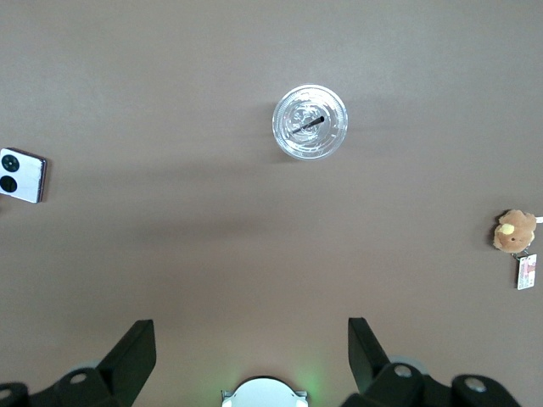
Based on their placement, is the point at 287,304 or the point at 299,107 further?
the point at 287,304

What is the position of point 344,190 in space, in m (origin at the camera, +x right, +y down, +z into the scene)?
(0.126, -0.026, 0.591)

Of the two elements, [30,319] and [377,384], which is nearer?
[377,384]

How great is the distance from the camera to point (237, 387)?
27.85 inches

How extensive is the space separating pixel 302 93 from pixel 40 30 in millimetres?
463

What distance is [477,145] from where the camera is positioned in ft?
1.84

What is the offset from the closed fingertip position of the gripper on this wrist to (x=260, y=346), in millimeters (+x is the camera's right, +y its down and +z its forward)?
(-16, 234, 516)

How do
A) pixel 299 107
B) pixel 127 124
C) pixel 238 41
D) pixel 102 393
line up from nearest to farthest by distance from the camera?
pixel 102 393, pixel 299 107, pixel 238 41, pixel 127 124

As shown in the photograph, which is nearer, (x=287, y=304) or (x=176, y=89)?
(x=176, y=89)

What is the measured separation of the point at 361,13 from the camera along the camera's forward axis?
0.52 m

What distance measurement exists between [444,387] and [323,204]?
0.50m

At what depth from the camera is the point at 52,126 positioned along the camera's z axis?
0.58m

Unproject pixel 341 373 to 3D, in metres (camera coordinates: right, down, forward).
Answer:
(0.144, 0.357, 0.691)

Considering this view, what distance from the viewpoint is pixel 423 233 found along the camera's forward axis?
0.61m

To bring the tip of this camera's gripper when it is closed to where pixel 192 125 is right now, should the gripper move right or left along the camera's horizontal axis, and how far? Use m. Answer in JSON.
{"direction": "left", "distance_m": 0.131}

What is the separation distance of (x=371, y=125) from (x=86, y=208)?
1.779ft

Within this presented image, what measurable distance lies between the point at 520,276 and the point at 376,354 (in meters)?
0.67

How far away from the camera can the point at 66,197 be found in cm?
61.1

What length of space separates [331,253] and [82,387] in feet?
1.81

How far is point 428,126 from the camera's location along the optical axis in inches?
21.94

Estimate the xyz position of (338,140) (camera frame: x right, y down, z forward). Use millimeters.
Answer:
(85, -85, 431)

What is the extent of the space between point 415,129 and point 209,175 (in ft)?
1.21

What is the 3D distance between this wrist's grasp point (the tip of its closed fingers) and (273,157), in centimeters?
44.0

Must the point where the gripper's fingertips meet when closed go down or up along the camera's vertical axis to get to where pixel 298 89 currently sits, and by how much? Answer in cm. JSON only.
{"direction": "up", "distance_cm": 20.8}

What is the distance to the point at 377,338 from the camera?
0.67 meters

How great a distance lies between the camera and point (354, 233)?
611mm

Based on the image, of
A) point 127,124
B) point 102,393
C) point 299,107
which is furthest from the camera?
point 127,124
